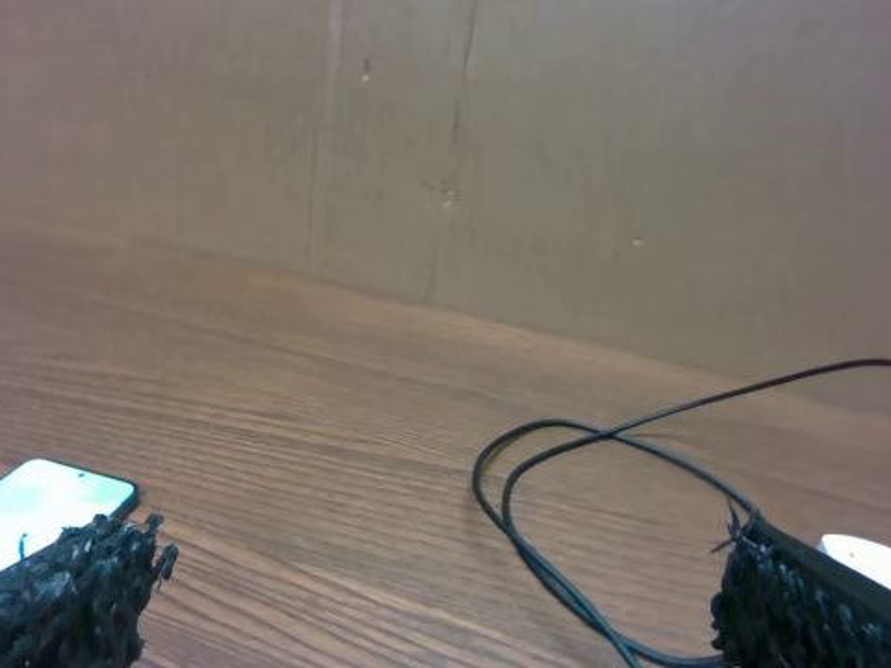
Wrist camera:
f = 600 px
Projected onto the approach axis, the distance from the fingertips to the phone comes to 186 millimeters.
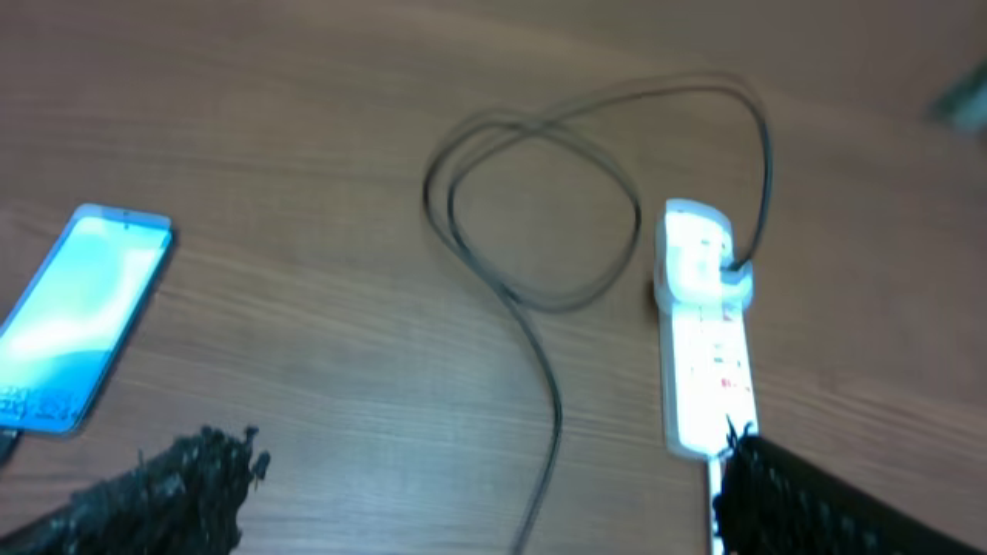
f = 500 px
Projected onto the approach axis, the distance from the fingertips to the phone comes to 219 millimeters.
